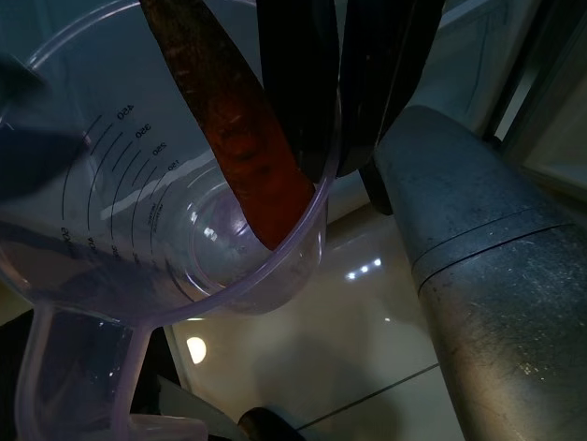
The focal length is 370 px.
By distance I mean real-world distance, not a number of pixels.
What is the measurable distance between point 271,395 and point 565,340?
0.53 meters

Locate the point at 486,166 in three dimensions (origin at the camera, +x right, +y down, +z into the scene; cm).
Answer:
(9.4, -2.6, 18.0)

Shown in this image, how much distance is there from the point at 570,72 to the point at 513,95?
0.13 meters

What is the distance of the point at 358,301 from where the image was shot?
59.1cm

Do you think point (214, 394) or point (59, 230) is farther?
point (214, 394)

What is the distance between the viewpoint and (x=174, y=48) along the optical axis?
0.301 ft

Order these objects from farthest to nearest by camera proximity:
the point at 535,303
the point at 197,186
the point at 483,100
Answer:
1. the point at 483,100
2. the point at 197,186
3. the point at 535,303

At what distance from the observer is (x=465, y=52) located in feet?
1.25

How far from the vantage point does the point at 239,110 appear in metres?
0.09

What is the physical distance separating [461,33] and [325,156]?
0.35m

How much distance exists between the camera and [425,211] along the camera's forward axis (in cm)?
18.3

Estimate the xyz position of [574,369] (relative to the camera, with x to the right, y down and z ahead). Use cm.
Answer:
(9.0, 4.8, 11.7)

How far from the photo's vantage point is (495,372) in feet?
0.42

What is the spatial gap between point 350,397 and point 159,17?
22.60 inches

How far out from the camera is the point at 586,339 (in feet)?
0.40

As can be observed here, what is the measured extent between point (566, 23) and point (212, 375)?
25.34 inches

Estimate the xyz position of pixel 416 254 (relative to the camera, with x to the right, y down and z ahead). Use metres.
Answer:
(0.060, 0.016, 0.180)

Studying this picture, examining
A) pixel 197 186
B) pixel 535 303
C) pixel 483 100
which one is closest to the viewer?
pixel 535 303

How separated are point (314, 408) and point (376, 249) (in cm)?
26.6

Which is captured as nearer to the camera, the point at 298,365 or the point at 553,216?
the point at 553,216

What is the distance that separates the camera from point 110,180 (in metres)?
0.16

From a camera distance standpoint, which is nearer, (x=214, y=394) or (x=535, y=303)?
(x=535, y=303)

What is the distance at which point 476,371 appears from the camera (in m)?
0.13
